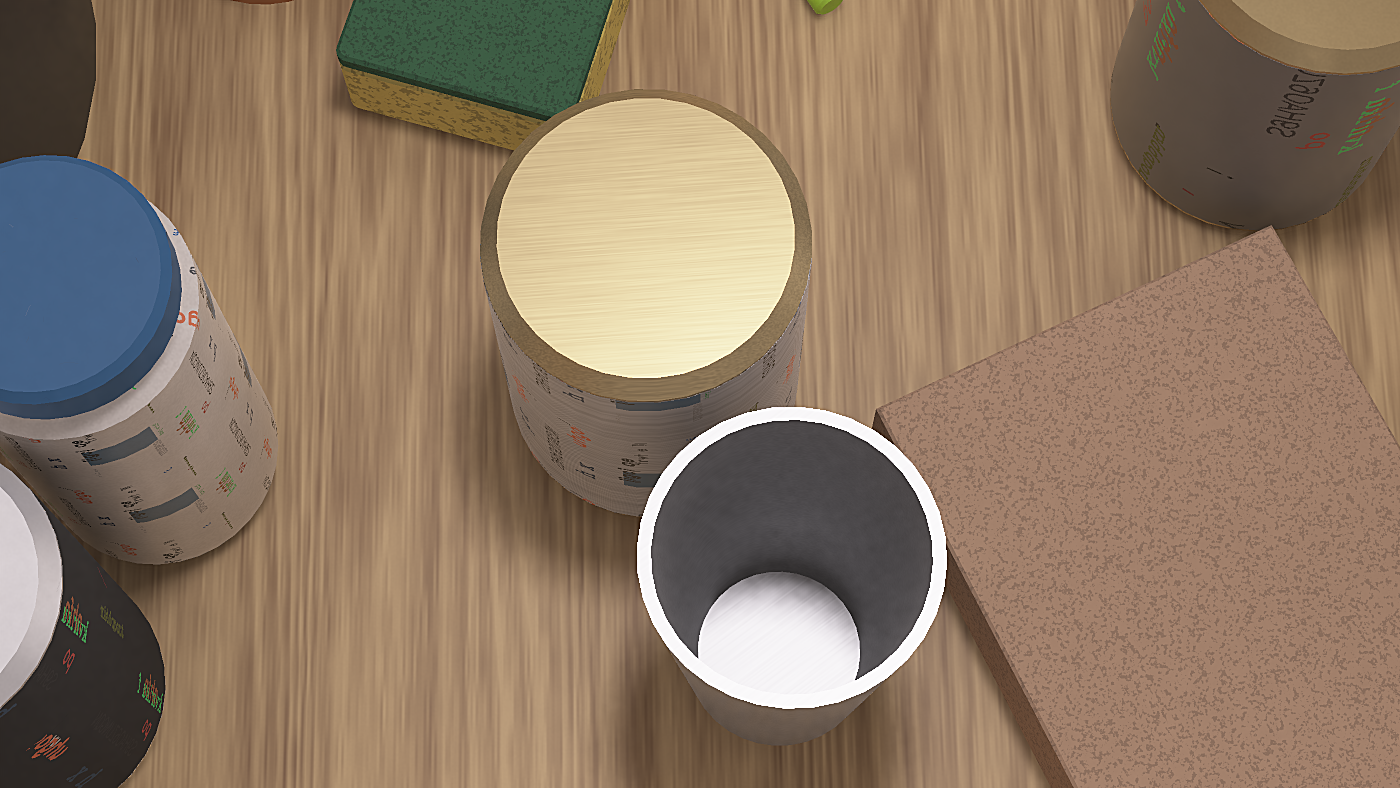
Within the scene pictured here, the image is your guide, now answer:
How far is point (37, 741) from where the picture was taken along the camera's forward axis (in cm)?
59.2

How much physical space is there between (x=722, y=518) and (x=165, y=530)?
13.6cm

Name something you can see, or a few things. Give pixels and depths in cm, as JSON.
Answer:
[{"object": "can", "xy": [643, 285], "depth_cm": 59.2}]

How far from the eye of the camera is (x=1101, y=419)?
668 mm

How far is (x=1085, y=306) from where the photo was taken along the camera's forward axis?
0.71m

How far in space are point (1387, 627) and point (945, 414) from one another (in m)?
0.12

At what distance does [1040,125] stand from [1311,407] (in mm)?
110

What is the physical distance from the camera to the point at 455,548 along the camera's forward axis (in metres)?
0.69

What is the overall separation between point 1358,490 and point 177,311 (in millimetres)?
291

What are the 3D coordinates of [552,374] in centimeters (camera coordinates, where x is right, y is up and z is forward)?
(-3.2, 0.4, 59.0)

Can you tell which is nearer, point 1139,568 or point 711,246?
point 711,246

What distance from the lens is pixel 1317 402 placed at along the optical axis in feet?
2.20

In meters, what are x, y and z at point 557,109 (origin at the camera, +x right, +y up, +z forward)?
(-0.036, 0.072, 0.687)

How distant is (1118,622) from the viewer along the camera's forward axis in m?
0.65

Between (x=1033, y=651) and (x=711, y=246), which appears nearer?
(x=711, y=246)

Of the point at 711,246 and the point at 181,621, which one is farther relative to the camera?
the point at 181,621

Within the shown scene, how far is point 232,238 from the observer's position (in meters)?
0.71

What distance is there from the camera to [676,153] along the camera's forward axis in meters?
0.60
